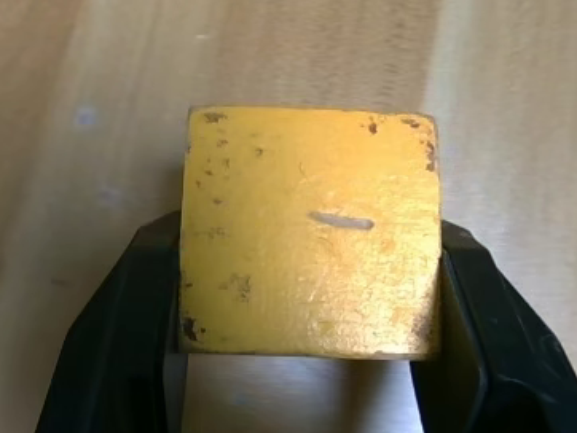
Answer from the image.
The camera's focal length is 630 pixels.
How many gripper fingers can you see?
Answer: Two fingers.
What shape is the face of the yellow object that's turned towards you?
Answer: It is roughly square.
Check whether the yellow block at (310, 228) lies at a greater depth than the spot at (316, 427). Return a boolean.
Answer: False
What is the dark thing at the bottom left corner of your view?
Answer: It is one of your gripper's fingers.
Find the depth of the spot at (512, 210). A rough figure will do. Don't use digits.
Answer: Thirteen centimetres.
What's the camera's distance to the spot at (480, 295)? A rough figure will do. Don't use digits.
Answer: Nine centimetres.
